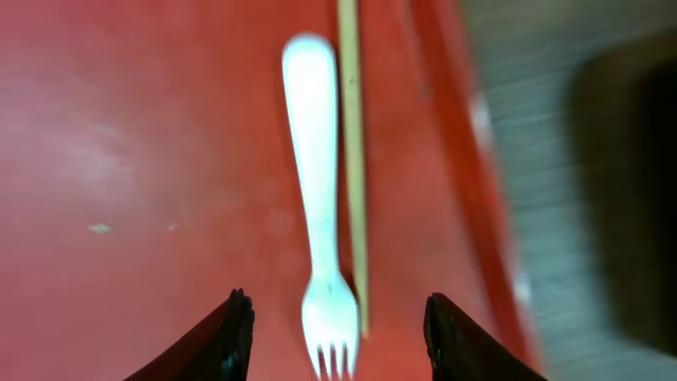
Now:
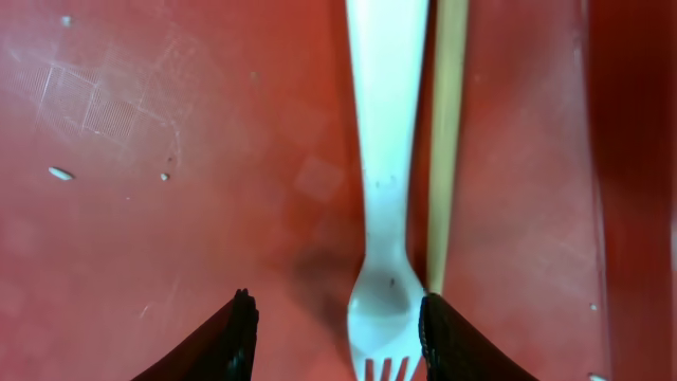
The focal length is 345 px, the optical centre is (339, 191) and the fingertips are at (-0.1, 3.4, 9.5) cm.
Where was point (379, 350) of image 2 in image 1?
[325, 338]
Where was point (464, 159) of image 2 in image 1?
[371, 210]
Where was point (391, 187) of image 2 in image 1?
[325, 227]
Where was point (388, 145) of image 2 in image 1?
[319, 200]
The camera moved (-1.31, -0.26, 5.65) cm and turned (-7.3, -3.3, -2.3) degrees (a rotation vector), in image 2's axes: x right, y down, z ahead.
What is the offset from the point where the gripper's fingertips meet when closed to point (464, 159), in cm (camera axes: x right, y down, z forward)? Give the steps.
In image 1: (371, 210)
Lens distortion: small
Without the rotation = (371, 210) rotated by (7.3, 3.3, 2.3) degrees = (391, 168)
Shift in x = 391 - 464 = -73 px
Pixels from centre = 391 - 339 = 52 px
Depth = (focal length × move right - pixels from centre × move ahead) / shift = (345 × (-1.31) - 52 × 5.65) / (-73) = (-451.95 - 293.8) / (-73) = -745.75 / (-73) = 10.2 cm
Right of the camera = (x - centre x) × depth / focal length = (464 - 339) × 10.2 / 345 = 3.7 cm
Down from the camera = (y - centre y) × depth / focal length = (159 - 191) × 10.2 / 345 = -0.9 cm
From the fingertips = (right, down, depth) - fingertips = (3.7, -0.9, 10.2) - (-0.1, 3.4, 9.5) = (3.8, -4.3, 0.7) cm
Would the fingertips close on that exact spot? no
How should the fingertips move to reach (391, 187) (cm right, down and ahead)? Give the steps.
In image 1: (325, 227)
Lens distortion: small
Without the rotation = (325, 227) rotated by (7.3, 3.3, 2.3) degrees = (344, 183)
Shift in x = 344 - 391 = -47 px
Pixels from centre = 344 - 339 = 5 px
Depth = (focal length × move right - pixels from centre × move ahead) / shift = (345 × (-1.31) - 5 × 5.65) / (-47) = (-451.95 - 28.25) / (-47) = -480.2 / (-47) = 10.2 cm
Right of the camera = (x - centre x) × depth / focal length = (391 - 339) × 10.2 / 345 = 1.5 cm
Down from the camera = (y - centre y) × depth / focal length = (187 - 191) × 10.2 / 345 = -0.1 cm
From the fingertips = (right, down, depth) - fingertips = (1.5, -0.1, 10.2) - (-0.1, 3.4, 9.5) = (1.6, -3.5, 0.7) cm
Would the fingertips close on that exact spot? no
